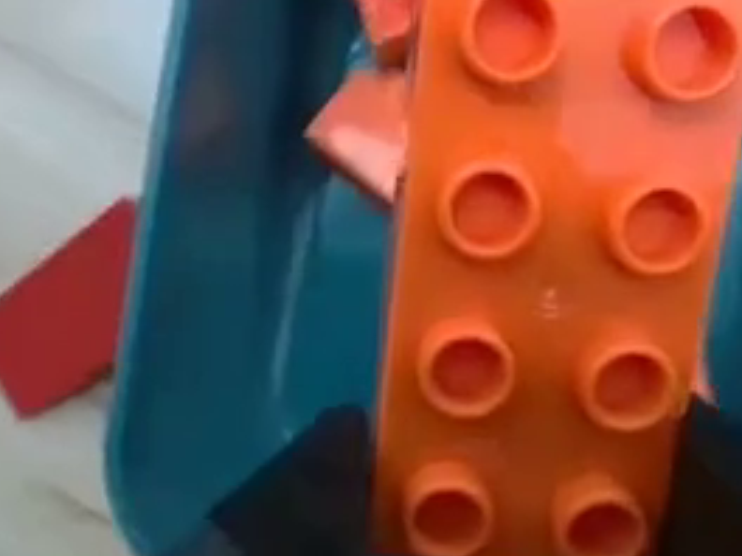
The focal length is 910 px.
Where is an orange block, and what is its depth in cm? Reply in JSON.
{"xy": [566, 226], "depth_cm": 8.7}
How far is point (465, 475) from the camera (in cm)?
9.1
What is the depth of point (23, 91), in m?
0.23
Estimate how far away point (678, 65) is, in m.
0.09
